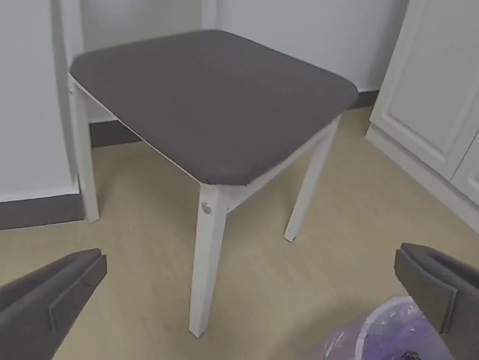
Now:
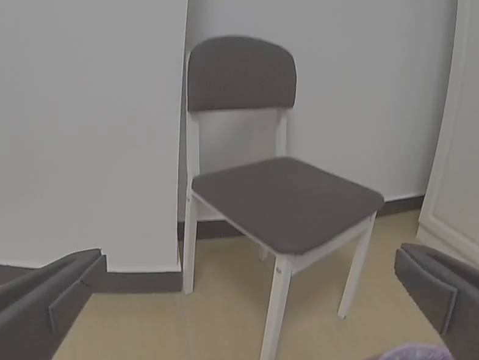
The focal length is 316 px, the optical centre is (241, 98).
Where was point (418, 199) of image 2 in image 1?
[371, 95]
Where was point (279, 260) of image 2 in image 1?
[208, 192]
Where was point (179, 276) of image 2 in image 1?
[78, 199]
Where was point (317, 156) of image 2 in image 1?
[256, 37]
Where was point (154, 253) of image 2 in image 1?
[43, 172]
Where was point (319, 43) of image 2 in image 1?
out of view
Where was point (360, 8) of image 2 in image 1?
out of view
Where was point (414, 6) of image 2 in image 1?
out of view
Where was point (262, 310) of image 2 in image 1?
[190, 235]
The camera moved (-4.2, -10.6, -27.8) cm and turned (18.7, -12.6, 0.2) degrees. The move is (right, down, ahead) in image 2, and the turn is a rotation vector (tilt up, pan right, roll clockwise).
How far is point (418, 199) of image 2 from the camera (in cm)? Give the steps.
In image 1: (371, 95)
Lens distortion: too large to triangulate
Estimated depth ≈ 149.6 cm
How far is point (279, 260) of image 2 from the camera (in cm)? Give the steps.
In image 1: (208, 192)
Lens distortion: too large to triangulate
Estimated depth ≈ 56.0 cm
